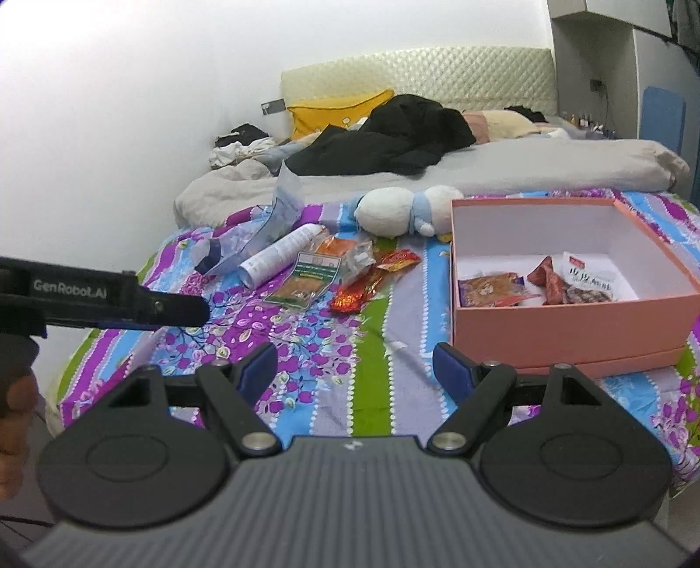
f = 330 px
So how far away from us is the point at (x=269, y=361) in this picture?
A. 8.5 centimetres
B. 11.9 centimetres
B.
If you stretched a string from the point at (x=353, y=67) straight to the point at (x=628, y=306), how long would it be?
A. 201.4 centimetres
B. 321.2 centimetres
A.
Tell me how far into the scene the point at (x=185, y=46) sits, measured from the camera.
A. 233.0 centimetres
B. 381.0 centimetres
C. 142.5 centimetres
C.
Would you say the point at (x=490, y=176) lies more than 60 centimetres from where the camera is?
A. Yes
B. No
A.
